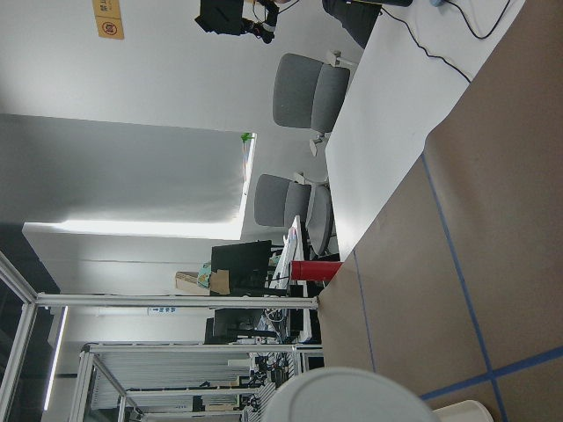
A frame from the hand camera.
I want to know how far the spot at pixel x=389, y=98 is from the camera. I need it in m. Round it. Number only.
1.17
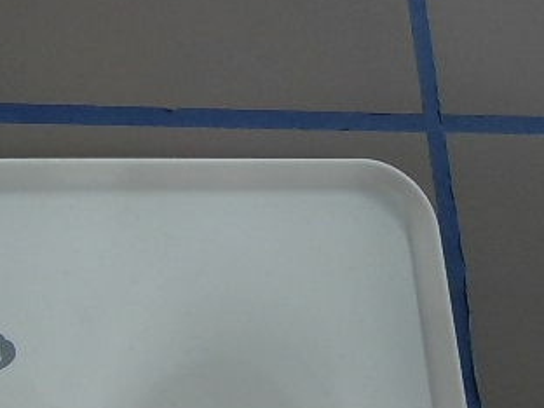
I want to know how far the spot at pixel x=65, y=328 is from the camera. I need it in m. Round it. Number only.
0.34
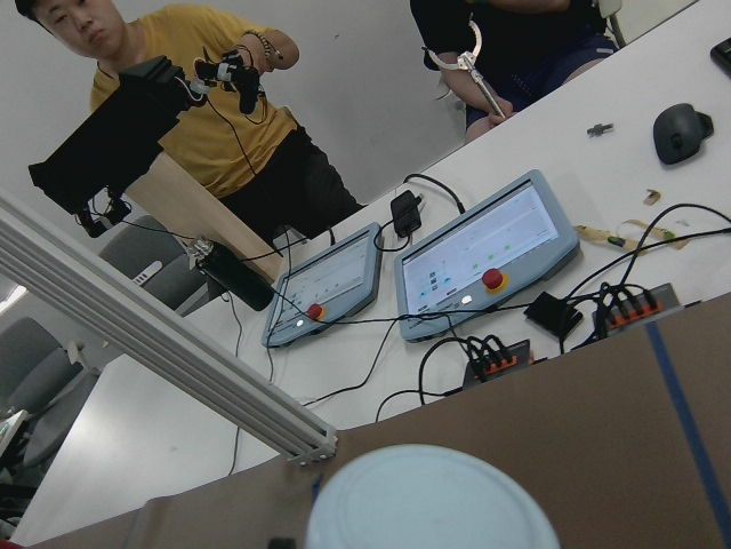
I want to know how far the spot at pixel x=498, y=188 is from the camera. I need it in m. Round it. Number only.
0.95
